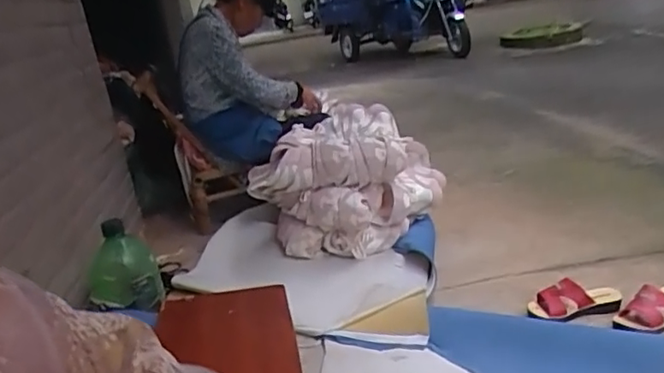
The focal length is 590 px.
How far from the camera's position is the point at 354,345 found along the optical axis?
1.348 m

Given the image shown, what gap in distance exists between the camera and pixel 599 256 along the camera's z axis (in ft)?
5.144

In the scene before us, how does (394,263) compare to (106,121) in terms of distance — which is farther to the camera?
(106,121)

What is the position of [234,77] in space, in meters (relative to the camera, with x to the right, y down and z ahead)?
(-0.315, -0.351, 1.885)

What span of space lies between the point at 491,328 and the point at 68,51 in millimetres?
1241

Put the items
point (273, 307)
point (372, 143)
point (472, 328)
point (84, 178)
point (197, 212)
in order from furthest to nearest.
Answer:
point (197, 212)
point (372, 143)
point (84, 178)
point (472, 328)
point (273, 307)

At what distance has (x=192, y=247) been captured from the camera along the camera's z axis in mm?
1962

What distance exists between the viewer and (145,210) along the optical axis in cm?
224.9

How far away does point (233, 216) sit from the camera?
80.47 inches

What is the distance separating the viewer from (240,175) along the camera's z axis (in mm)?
2017

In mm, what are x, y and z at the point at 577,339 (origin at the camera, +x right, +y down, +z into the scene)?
(505, 314, 1206)

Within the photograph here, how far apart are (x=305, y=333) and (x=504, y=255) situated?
0.594 m

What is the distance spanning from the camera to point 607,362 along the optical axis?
1153mm

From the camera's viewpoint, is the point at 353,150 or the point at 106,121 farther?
the point at 106,121

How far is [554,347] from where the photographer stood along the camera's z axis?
121.1 cm

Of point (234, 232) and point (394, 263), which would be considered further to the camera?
point (234, 232)

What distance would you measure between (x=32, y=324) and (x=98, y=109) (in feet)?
5.413

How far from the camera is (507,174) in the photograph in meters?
2.231

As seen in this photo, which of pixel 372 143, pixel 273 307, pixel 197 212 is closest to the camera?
pixel 273 307

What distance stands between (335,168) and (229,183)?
20.69 inches

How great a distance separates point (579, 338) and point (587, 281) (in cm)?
35.6

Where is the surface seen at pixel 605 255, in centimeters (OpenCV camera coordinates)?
(73.2, 18.5, 156.9)

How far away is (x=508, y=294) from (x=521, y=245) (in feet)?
0.731
